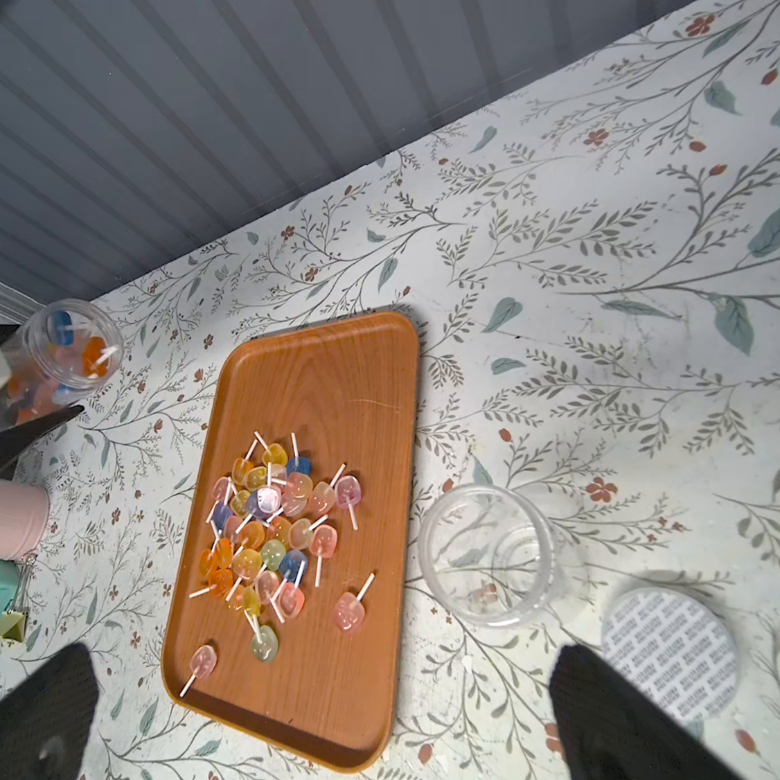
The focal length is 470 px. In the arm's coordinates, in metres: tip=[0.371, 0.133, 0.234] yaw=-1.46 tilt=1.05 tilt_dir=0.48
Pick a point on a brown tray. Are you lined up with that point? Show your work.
Brown tray: at (318, 375)
Where the gripper would land if it went straight down: (542, 671)
Error right in the picture: about -0.146 m
Error up in the picture: about 0.216 m
Picture right, in the arm's axes = (cos(yaw), sin(yaw)) = (cos(-1.46), sin(-1.46)) = (0.111, -0.994)
Picture up, in the arm's axes = (-sin(yaw), cos(yaw)) = (0.994, 0.111)
Move = error right * picture right + error up * picture up = -0.146 * (0.111, -0.994) + 0.216 * (0.994, 0.111) = (0.198, 0.169) m
Target = tip + move = (0.371, 0.133) + (0.198, 0.169) = (0.569, 0.302) m
Distance to move = sqrt(0.198^2 + 0.169^2) = 0.260 m
Lined up (within 0.02 m)? 0.260 >= 0.02, so no
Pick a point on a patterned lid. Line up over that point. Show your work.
Patterned lid: at (668, 652)
Where the gripper would land if it went straight down: (542, 671)
Error right in the picture: about 0.060 m
Error up in the picture: about 0.008 m
Picture right, in the arm's axes = (cos(yaw), sin(yaw)) = (cos(-1.46), sin(-1.46)) = (0.111, -0.994)
Picture up, in the arm's axes = (-sin(yaw), cos(yaw)) = (0.994, 0.111)
Move = error right * picture right + error up * picture up = 0.060 * (0.111, -0.994) + 0.008 * (0.994, 0.111) = (0.015, -0.059) m
Target = tip + move = (0.371, 0.133) + (0.015, -0.059) = (0.386, 0.074) m
Distance to move = sqrt(0.015^2 + (-0.059)^2) = 0.061 m
Lined up already (within 0.02 m)? 0.061 >= 0.02, so no
